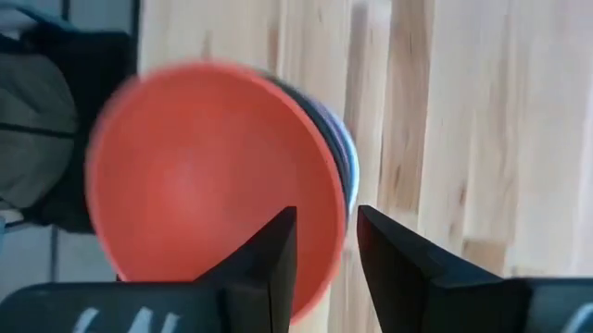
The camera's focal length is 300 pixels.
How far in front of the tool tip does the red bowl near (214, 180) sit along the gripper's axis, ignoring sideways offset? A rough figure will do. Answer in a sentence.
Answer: In the pointing direction, the distance still to close between the jaws and the red bowl near (214, 180) is 8 centimeters.
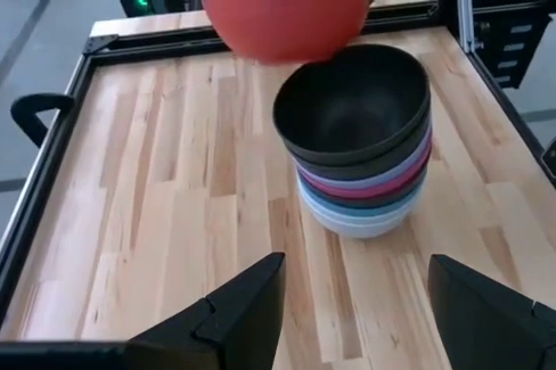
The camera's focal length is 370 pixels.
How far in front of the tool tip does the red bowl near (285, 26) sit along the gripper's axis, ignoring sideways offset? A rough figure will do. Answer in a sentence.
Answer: In the pointing direction, the distance still to close between the jaws and the red bowl near (285, 26) is 23 centimeters.
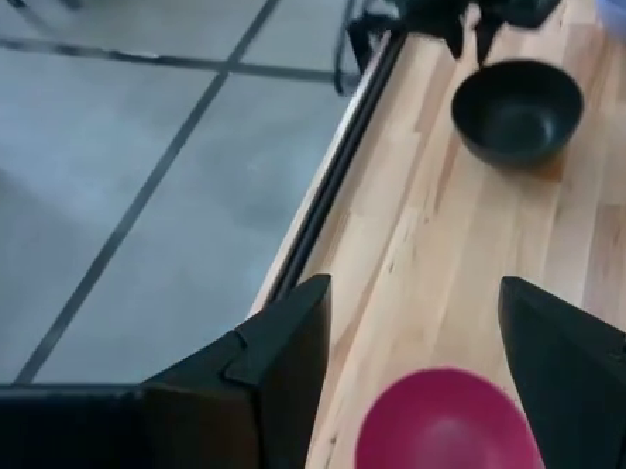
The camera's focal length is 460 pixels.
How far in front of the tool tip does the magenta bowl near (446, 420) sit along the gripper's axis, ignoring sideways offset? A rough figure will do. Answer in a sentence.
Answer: In the pointing direction, the distance still to close between the jaws and the magenta bowl near (446, 420) is 23 centimeters.
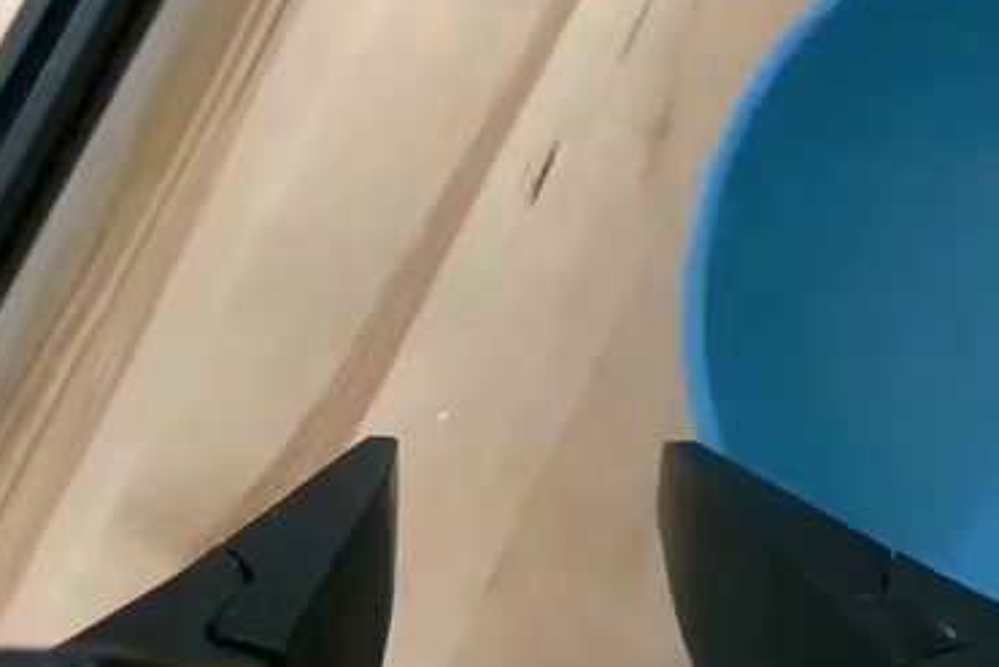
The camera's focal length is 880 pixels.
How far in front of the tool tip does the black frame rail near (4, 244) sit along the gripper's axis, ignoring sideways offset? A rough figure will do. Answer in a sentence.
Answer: In the pointing direction, the distance still to close between the jaws and the black frame rail near (4, 244) is 11 centimeters.
